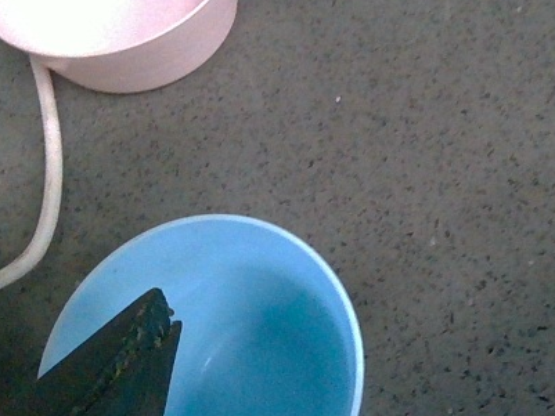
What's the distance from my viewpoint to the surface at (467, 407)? About 20cm.
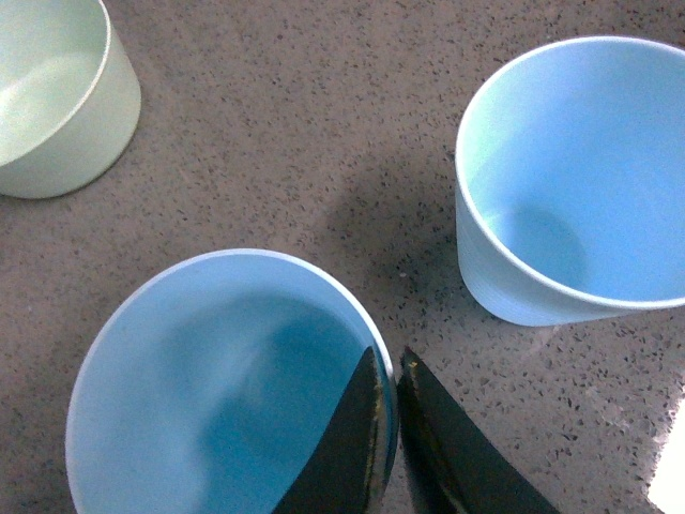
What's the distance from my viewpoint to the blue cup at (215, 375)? About 15cm.
